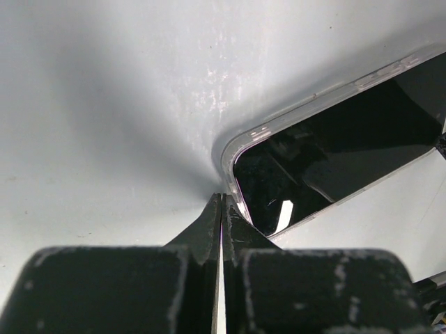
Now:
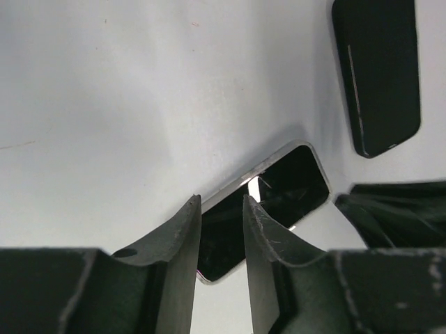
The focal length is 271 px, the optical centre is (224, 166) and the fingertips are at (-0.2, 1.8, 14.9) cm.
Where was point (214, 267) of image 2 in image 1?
[274, 217]
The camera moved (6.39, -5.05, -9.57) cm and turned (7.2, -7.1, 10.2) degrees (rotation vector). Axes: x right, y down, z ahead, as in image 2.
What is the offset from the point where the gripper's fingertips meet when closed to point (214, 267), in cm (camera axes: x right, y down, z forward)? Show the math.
Same point in image 1: (274, 217)
Lens distortion: small
With the camera's turn undone = (274, 217) rotated by (-7.2, 7.1, -10.2) degrees = (324, 242)
Parallax in x = 324 − 214 = 110 px
Pixels from centre = 324 − 224 = 100 px
Depth = (focal length × move right − pixels from centre × move ahead) ÷ parallax = (271 × 6.39 − 100 × (-9.57)) ÷ 110 = (1731.69 − (-957)) ÷ 110 = 2688.69 ÷ 110 = 24.4 cm
Right of the camera = (x − centre x) × depth ÷ focal length = (214 − 224) × 24.4 ÷ 271 = -0.9 cm
Down from the camera = (y − centre y) × depth ÷ focal length = (267 − 166) × 24.4 ÷ 271 = 9.1 cm
Offset = (right, down, depth) − fingertips = (-0.9, 9.1, 24.4) − (-0.2, 1.8, 14.9) = (-0.7, 7.3, 9.5) cm
Would the fingertips close on that exact spot? no
